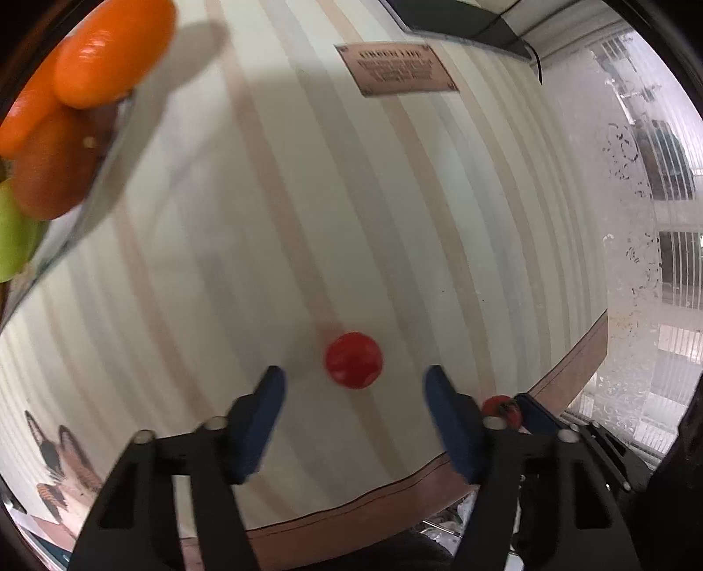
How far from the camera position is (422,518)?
0.16 m

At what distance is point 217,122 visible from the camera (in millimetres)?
101

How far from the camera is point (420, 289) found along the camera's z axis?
13.5 cm

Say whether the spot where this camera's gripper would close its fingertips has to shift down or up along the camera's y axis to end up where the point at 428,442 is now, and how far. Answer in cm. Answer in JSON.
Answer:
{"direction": "down", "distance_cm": 5.6}

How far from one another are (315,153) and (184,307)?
0.314 ft

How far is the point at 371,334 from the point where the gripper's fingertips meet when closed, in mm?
19

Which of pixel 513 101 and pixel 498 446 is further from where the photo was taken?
pixel 513 101

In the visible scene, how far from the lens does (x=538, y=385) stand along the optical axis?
171 mm

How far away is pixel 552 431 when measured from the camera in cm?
10.5

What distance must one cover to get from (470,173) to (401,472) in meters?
0.19

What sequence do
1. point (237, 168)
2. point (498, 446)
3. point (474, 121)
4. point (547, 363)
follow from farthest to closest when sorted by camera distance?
1. point (547, 363)
2. point (474, 121)
3. point (237, 168)
4. point (498, 446)

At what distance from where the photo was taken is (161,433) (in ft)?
0.36

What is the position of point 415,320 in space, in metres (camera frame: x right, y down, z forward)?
(0.032, 0.011, 0.136)

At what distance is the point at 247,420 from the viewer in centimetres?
7.8

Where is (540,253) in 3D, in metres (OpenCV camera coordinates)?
(0.133, -0.032, 0.156)

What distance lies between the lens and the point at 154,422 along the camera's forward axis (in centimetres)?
10.8

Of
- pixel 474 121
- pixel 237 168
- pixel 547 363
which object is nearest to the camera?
pixel 237 168

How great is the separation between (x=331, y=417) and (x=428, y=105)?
0.609 ft

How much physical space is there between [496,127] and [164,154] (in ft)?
0.67

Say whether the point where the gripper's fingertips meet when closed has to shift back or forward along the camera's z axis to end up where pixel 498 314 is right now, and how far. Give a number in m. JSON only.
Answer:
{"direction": "forward", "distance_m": 0.020}

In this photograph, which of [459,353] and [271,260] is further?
[459,353]

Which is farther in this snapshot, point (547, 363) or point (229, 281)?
point (547, 363)

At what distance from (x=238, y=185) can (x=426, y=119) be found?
109 millimetres

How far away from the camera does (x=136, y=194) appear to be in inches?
3.74

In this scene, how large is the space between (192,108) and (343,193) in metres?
0.10

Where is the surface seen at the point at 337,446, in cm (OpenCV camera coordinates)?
(-0.9, 8.3, 13.4)

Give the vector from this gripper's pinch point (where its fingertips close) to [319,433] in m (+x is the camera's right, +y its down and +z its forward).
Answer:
(-0.018, 0.037, 0.000)
